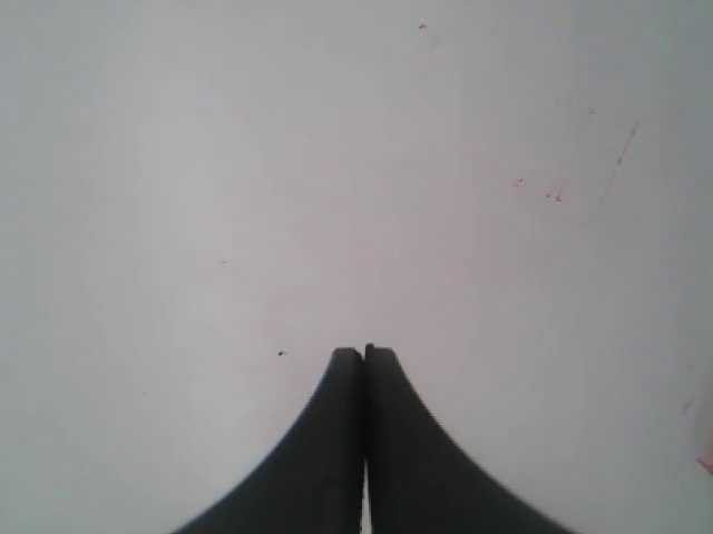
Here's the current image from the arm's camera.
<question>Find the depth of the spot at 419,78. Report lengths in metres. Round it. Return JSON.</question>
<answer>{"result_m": 0.23}</answer>
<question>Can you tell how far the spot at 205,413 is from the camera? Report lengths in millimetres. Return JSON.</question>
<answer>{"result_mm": 274}</answer>
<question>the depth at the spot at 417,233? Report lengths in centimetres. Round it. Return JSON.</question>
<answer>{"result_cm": 25}</answer>
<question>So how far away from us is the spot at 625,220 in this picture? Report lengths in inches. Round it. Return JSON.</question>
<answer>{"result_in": 10}</answer>
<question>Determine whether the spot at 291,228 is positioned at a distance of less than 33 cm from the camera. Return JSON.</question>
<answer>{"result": true}</answer>
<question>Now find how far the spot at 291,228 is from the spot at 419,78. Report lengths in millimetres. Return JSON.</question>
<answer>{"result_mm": 86}</answer>
